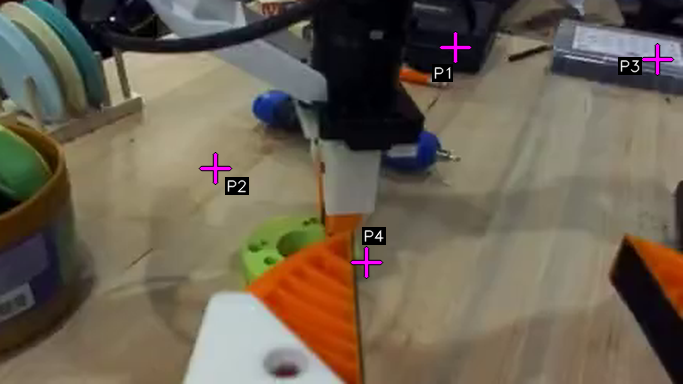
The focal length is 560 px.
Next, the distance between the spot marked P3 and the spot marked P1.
It's about 29.5 cm.

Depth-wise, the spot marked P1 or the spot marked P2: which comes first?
I'd say the spot marked P2.

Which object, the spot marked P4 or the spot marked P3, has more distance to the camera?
The spot marked P3 is further away.

